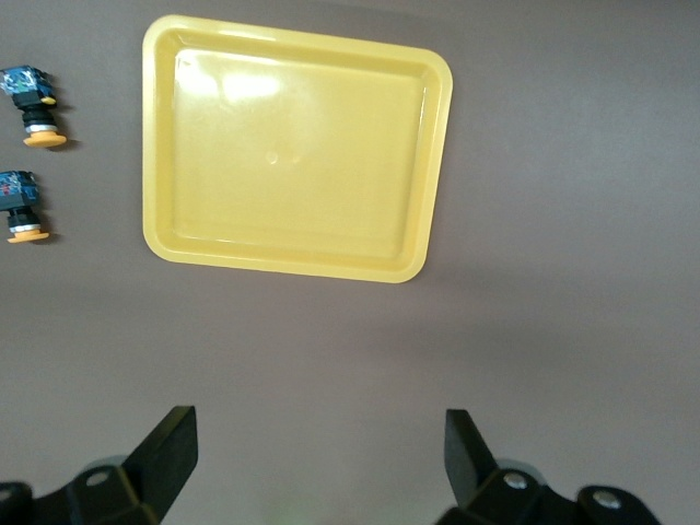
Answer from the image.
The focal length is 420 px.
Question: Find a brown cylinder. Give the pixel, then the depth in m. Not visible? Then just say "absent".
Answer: absent

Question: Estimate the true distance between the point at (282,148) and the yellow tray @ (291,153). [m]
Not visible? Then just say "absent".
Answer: 0.012 meters

